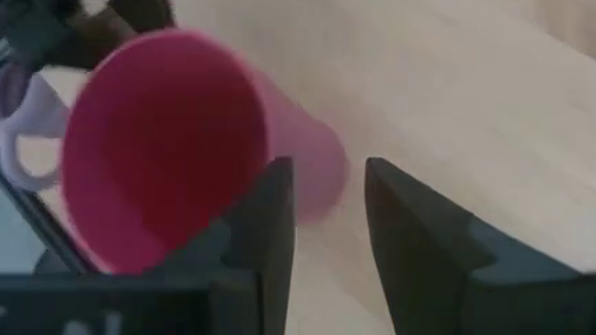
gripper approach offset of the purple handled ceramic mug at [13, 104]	28.7 cm.
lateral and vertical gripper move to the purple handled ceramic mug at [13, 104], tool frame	Left 26.4 cm, then down 9.2 cm.
